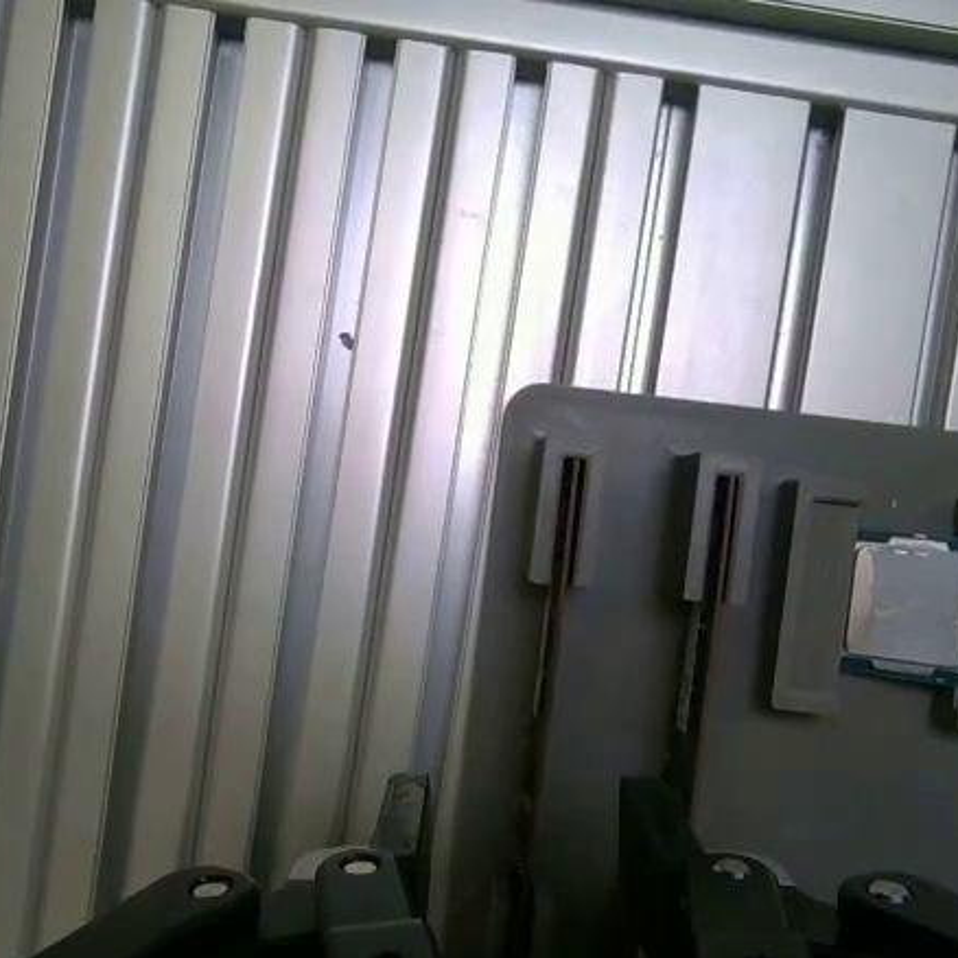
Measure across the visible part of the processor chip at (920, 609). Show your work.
Physical size ~ 3.6 cm
Edges: (912, 680), (929, 539)
Size in pixels = sqrt((929 - 912)**2 + (680 - 539)**2) = 142 px
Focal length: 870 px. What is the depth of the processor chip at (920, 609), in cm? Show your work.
Depth = focal length * physical size / size in pixels = 870 * 3.6 / 142 = 22.1 cm
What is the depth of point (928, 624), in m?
0.214
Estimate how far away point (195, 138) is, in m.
0.225
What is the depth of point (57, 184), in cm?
22.6
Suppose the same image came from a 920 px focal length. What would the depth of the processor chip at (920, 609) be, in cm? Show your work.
Depth = focal length * physical size / size in pixels = 920 * 3.6 / 142 = 23.3 cm
